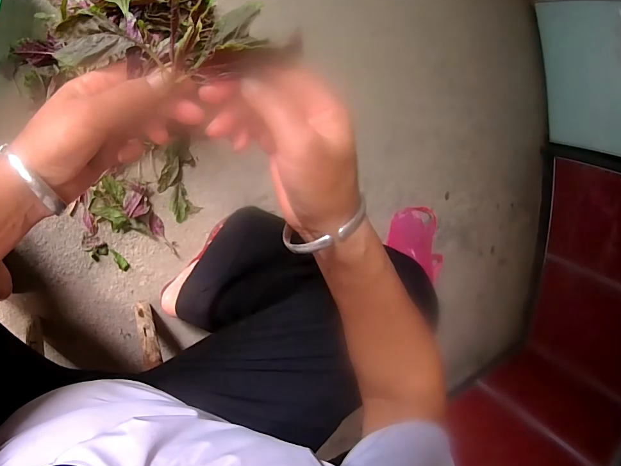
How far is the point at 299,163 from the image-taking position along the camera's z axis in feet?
0.714

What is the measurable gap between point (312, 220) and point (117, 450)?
0.603 ft

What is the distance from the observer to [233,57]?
0.215 metres

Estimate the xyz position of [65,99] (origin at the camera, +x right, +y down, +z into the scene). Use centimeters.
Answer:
(-13.9, -8.6, 19.4)

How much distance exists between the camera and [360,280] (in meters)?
0.268

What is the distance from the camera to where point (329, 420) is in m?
0.398

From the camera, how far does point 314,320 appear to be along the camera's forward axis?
1.343ft

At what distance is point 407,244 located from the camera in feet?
2.829

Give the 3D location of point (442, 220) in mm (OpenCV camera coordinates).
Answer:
(375, -42, 1064)

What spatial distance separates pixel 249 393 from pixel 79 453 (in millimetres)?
215

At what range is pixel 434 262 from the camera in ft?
3.403

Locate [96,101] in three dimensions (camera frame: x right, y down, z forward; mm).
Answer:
(-118, -81, 195)

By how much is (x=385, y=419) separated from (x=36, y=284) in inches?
22.06

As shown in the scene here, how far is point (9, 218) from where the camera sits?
0.177m

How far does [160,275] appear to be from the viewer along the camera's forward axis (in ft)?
2.112

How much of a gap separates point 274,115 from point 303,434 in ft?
1.104
